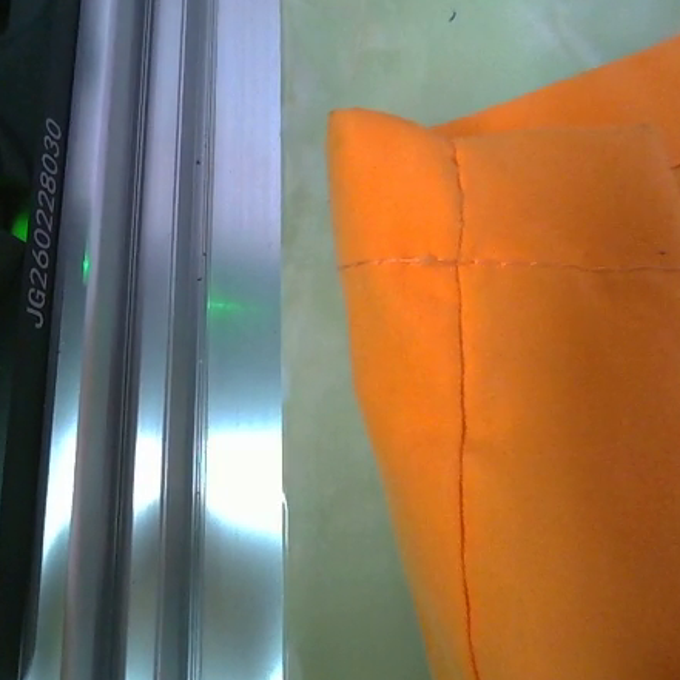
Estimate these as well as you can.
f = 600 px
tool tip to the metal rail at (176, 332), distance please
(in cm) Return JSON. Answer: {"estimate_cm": 5.0}
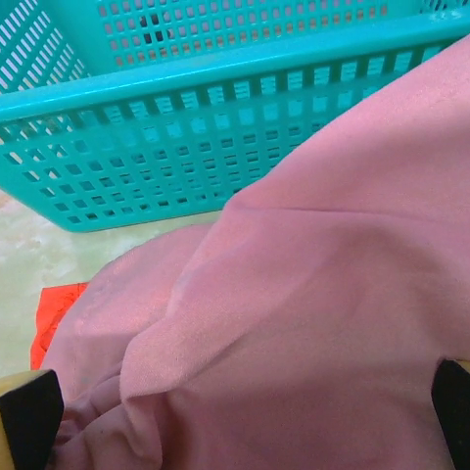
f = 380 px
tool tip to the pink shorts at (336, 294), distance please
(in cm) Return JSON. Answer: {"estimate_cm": 3.1}
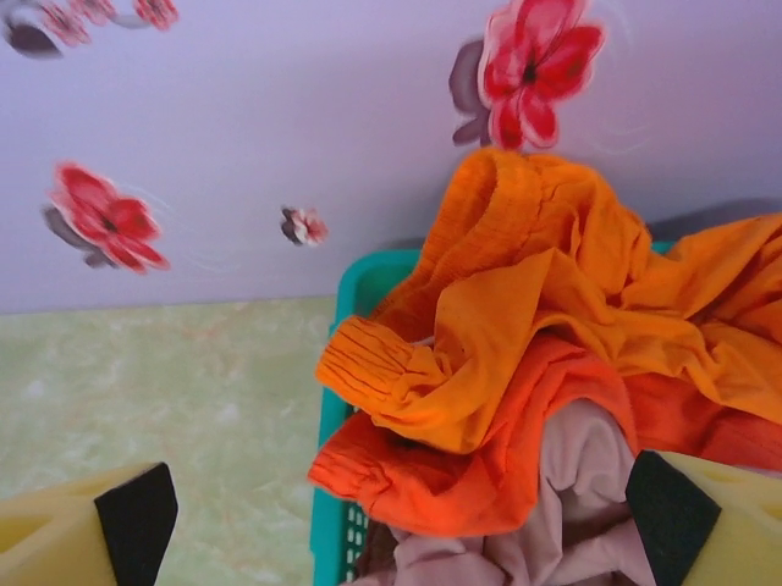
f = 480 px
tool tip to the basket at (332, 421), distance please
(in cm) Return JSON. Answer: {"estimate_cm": 19.5}
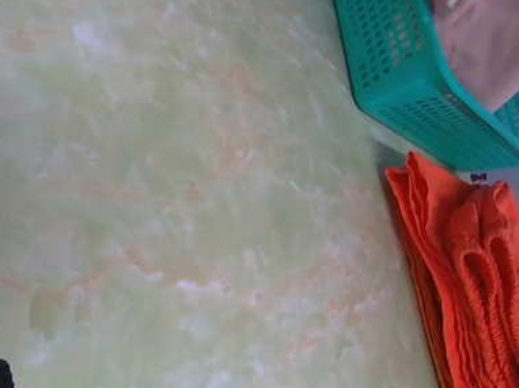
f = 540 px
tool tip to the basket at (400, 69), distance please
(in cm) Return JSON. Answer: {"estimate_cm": 43.9}
